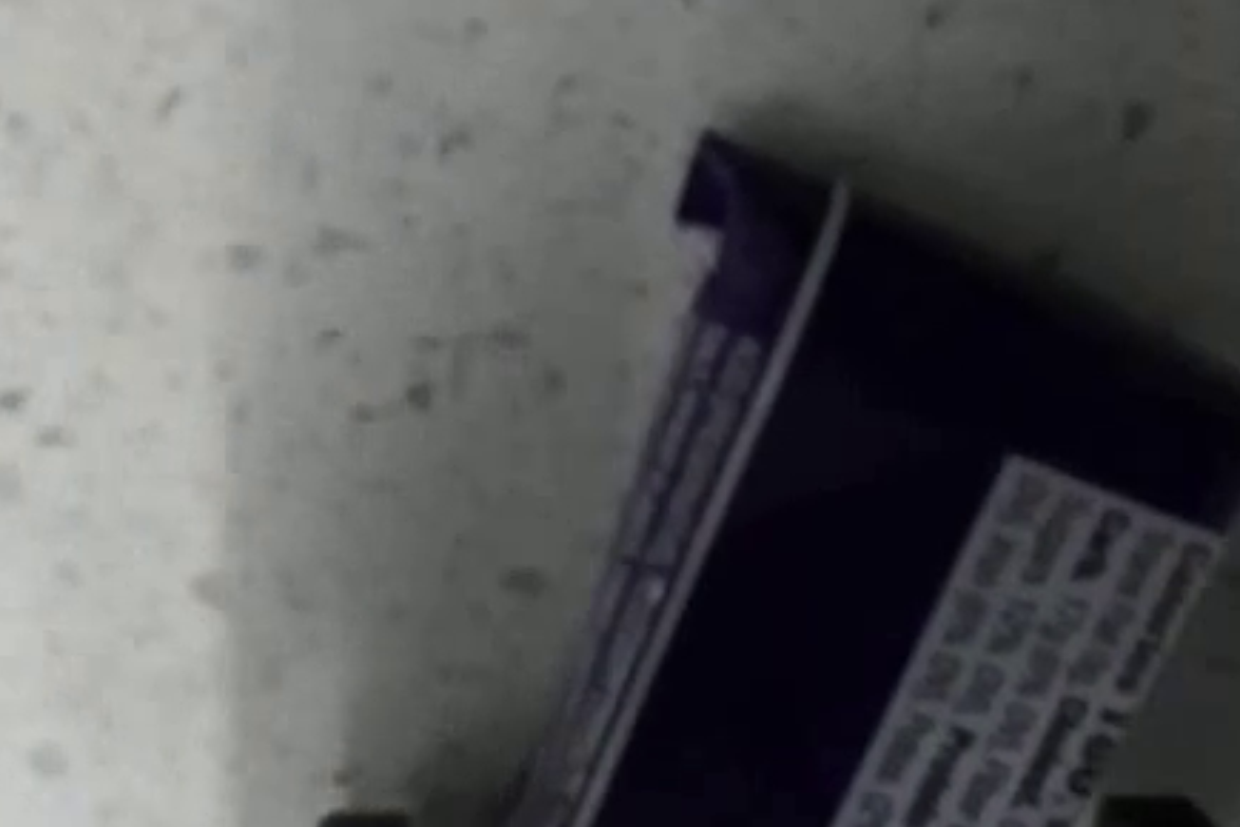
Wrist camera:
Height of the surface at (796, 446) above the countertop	16 millimetres
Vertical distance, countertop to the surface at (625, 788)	18 millimetres
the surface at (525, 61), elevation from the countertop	0 millimetres
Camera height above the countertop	159 millimetres
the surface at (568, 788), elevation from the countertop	17 millimetres
